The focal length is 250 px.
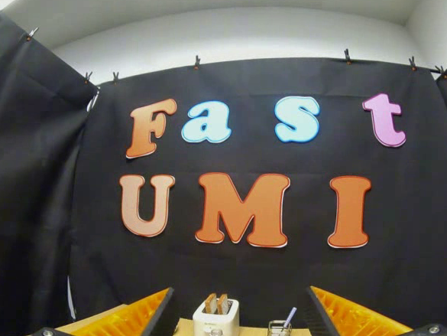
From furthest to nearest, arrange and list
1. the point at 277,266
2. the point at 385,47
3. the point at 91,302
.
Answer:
the point at 385,47, the point at 91,302, the point at 277,266

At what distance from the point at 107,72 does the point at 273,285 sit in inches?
82.93

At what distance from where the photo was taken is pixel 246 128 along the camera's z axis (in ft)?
3.43

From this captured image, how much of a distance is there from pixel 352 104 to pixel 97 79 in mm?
1873

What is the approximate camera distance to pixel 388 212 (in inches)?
30.45

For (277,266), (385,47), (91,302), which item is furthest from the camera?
(385,47)

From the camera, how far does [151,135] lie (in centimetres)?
117.8

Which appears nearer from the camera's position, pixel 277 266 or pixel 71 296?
pixel 277 266

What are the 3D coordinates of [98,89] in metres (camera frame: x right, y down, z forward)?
(-0.861, -0.630, 1.489)

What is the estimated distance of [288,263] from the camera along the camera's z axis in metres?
0.81

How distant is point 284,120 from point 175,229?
0.69m

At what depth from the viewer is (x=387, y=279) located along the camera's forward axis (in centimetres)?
68.8

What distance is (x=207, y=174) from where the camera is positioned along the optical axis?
100.7cm

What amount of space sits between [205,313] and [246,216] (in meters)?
0.42

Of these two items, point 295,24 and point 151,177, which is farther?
point 295,24

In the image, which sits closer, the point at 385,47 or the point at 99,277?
the point at 99,277

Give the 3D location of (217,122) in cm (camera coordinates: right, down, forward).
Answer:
(-2.9, -23.0, 109.5)

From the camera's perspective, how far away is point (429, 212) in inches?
28.35

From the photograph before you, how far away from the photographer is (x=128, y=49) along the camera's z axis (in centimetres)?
190.1

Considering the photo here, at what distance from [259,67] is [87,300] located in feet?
5.36

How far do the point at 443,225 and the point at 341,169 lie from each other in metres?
0.52

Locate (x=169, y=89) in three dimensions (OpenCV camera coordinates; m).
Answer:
(-0.291, -0.482, 1.270)

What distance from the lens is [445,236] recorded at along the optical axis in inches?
26.00
